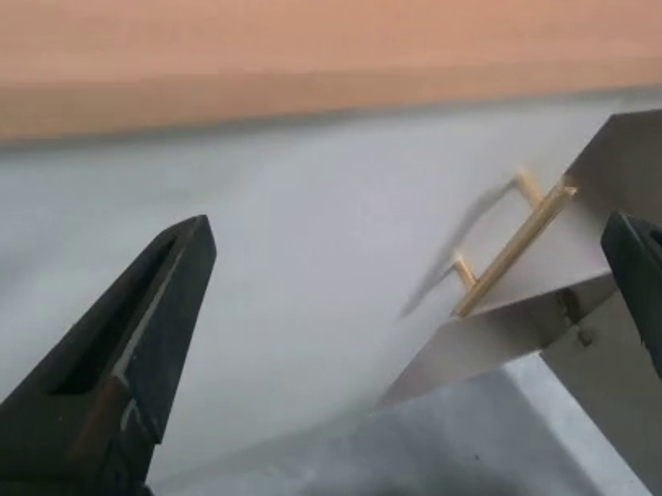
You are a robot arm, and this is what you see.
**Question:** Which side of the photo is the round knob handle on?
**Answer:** Right side, but it's a straight bar

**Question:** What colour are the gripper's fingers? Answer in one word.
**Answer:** Black

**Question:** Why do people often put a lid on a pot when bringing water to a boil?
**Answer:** The lid traps heat, so the water boils faster.

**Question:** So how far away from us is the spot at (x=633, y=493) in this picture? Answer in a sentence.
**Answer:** The distance from the camera to the spot at (x=633, y=493) comes out to 91.5 cm.

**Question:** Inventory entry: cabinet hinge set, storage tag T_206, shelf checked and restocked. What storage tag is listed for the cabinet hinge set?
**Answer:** T_206

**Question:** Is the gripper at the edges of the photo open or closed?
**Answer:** It is open

